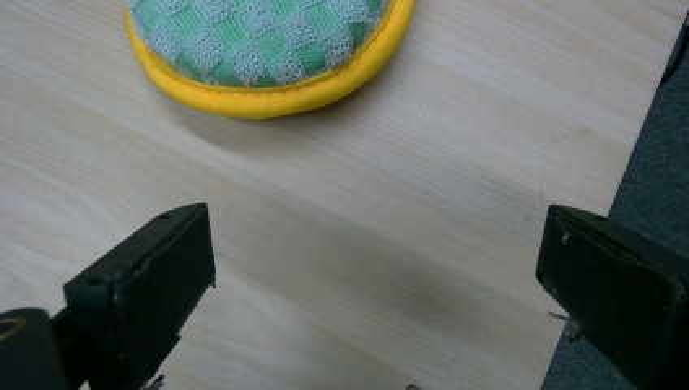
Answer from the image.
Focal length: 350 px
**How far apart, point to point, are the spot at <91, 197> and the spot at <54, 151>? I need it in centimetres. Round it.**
3 centimetres

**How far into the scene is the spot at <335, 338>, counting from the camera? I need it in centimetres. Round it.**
13 centimetres

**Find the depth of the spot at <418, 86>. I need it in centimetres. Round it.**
15 centimetres

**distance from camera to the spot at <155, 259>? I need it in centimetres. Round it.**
7 centimetres

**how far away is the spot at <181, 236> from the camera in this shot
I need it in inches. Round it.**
3 inches

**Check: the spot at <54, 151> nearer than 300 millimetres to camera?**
yes

